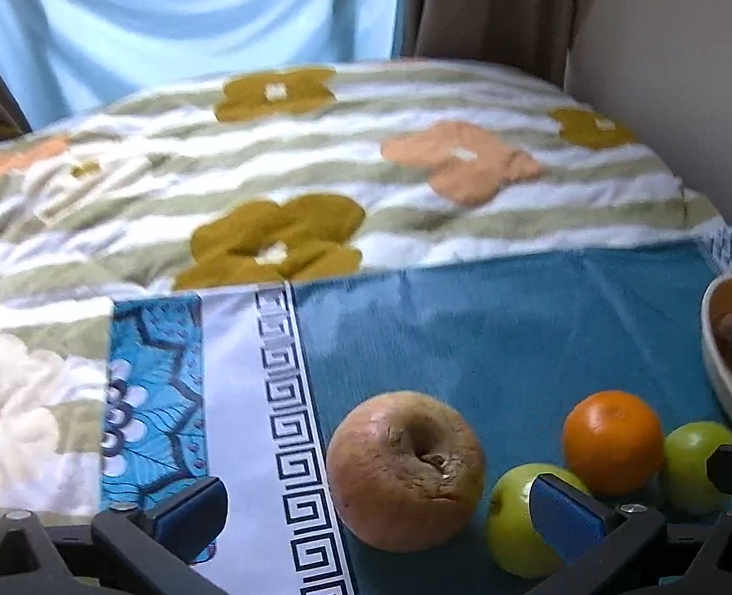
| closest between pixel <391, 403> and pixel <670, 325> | pixel <391, 403> |
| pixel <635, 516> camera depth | 8.4 cm |
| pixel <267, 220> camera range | 70.9 cm |
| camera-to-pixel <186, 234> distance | 70.7 cm |
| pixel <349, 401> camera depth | 27.8 cm |
